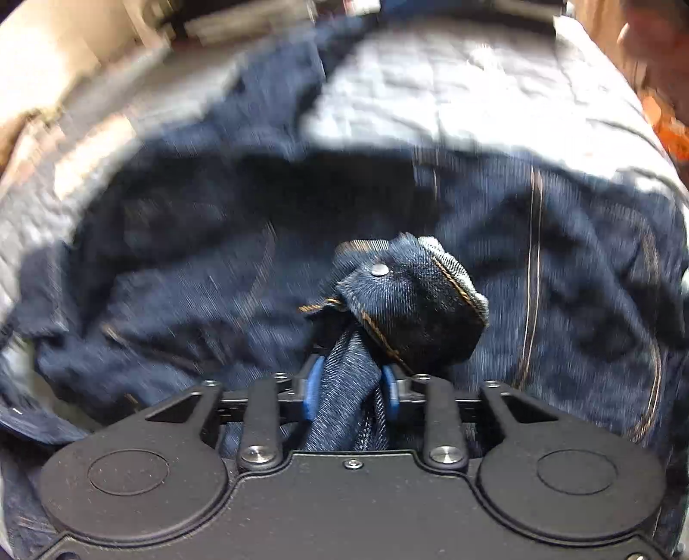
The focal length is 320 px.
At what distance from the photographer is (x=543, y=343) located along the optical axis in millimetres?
163

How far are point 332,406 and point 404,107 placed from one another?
0.988 feet

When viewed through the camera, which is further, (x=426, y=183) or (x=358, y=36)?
(x=358, y=36)

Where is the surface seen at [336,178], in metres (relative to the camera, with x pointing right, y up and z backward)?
(-0.013, 0.079, -0.232)

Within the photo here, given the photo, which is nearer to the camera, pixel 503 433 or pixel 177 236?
pixel 503 433

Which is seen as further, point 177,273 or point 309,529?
point 177,273

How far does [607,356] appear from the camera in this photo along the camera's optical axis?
0.492ft

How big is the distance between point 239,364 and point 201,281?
0.068 metres

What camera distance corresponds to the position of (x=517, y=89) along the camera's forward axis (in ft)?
0.982

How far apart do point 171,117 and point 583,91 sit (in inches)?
23.31

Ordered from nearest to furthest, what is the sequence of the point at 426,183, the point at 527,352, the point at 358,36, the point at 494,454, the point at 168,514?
1. the point at 168,514
2. the point at 494,454
3. the point at 527,352
4. the point at 426,183
5. the point at 358,36

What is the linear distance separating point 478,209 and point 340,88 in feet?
0.828

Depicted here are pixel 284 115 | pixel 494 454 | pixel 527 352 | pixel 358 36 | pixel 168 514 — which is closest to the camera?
pixel 168 514

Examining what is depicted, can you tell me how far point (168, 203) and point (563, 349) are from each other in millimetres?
319

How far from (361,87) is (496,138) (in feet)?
0.567

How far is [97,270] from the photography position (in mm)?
223

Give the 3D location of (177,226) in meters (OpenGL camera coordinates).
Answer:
(-0.148, 0.050, -0.241)

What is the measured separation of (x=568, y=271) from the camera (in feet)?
0.576

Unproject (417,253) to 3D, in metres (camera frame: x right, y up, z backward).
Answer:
(0.028, 0.014, -0.139)

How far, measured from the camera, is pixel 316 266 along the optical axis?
0.209 metres

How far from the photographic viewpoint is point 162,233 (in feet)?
0.786

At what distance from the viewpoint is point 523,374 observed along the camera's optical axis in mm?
156

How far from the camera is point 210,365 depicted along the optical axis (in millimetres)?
185
